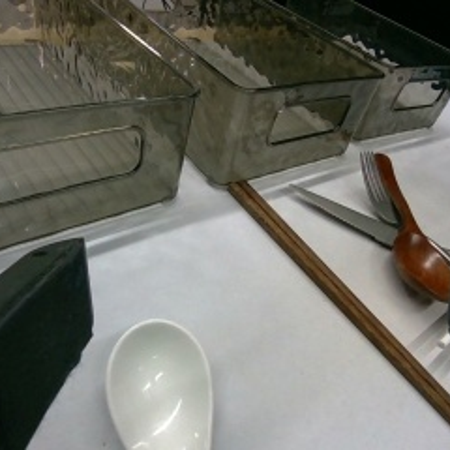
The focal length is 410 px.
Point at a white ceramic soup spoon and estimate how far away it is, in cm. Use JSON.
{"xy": [160, 385], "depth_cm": 17.1}
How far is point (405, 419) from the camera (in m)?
0.195
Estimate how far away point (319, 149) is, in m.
0.335
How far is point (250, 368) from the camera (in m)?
0.195
